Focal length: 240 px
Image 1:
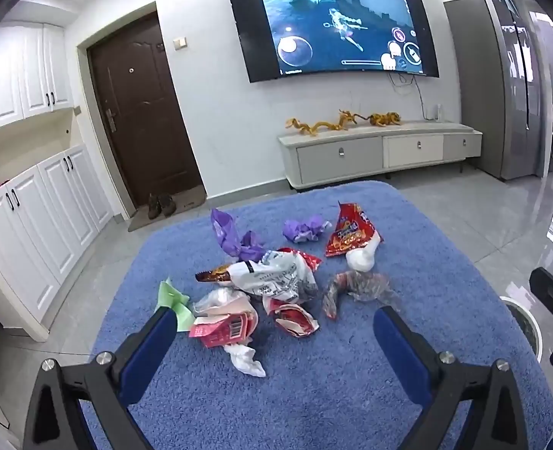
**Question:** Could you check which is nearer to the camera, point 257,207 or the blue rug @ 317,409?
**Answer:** The blue rug @ 317,409

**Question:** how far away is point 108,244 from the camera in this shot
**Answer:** About 1613 mm

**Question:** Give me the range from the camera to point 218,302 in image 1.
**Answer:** About 257 mm

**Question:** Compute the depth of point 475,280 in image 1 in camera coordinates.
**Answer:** About 221 mm

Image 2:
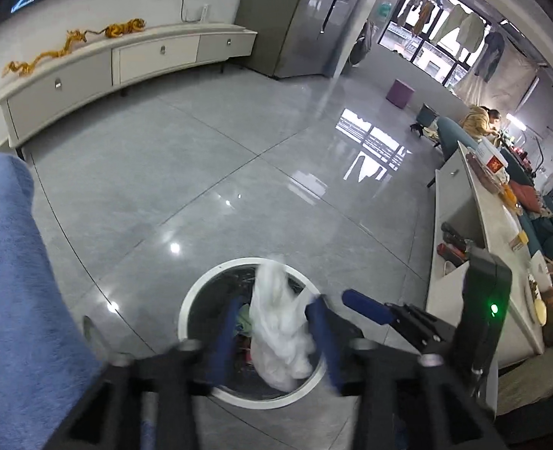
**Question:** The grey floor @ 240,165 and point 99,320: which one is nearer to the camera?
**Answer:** Point 99,320

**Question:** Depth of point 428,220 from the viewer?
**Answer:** About 1181 mm

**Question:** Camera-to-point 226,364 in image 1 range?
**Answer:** About 212 mm

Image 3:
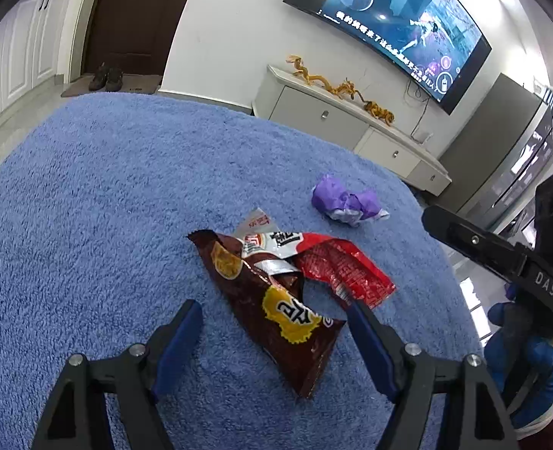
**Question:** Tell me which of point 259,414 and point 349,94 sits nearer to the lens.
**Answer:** Point 259,414

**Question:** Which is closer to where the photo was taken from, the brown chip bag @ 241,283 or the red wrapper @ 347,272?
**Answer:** The brown chip bag

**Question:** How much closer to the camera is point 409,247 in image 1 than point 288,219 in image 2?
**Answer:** 536 mm

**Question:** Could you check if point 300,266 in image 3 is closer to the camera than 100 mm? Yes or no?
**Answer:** No

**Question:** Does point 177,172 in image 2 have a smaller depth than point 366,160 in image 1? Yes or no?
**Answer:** Yes

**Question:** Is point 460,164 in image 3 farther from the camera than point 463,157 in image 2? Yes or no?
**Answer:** Yes

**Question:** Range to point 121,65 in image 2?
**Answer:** About 819 mm

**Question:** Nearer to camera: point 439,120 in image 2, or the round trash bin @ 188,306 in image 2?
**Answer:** The round trash bin @ 188,306 in image 2

